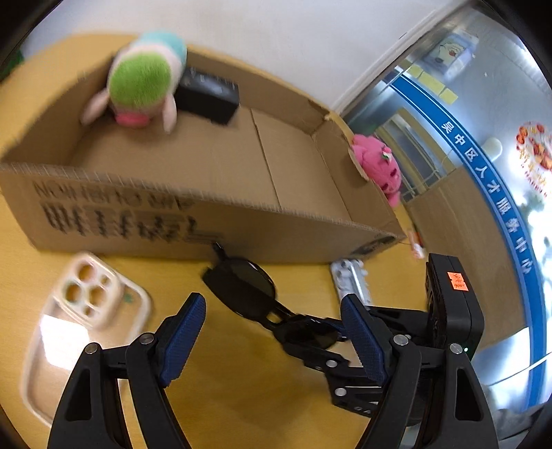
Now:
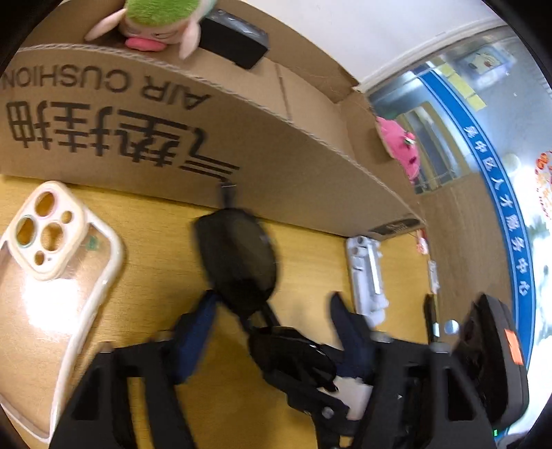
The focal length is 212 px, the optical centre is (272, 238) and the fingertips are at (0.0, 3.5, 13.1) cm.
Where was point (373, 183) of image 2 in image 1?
[338, 226]
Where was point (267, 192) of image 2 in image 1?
[255, 244]
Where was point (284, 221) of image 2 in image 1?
[273, 260]
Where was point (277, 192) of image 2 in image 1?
[262, 243]
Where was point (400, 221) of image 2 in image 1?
[374, 241]
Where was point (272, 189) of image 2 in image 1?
[256, 244]
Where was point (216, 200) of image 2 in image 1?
[217, 256]
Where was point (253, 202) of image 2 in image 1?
[246, 252]
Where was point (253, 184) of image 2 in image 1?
[242, 241]
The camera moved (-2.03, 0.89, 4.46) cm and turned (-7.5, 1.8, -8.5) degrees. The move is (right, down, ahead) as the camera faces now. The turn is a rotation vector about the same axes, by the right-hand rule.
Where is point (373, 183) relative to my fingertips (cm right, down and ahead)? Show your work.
Match in image 1: (338, 226)
Lens distortion: too large to triangulate
Depth by eye ~ 12.2 cm
Right of the camera ~ 6.4 cm
Down from the camera ~ -3.5 cm
Offset = (right, down, depth) - fingertips = (6.4, -3.5, 12.2) - (0.0, 3.5, 13.1) = (6.4, -7.0, -0.9) cm
Between the fingers? no
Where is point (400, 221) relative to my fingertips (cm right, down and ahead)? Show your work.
Match in image 1: (374, 241)
Lens distortion: too large to triangulate
Depth by eye ~ 19.6 cm
Right of the camera ~ 13.6 cm
Down from the camera ~ -1.8 cm
Offset = (right, down, depth) - fingertips = (13.6, -1.8, 19.6) - (0.0, 3.5, 13.1) = (13.6, -5.3, 6.5) cm
Between the fingers? no
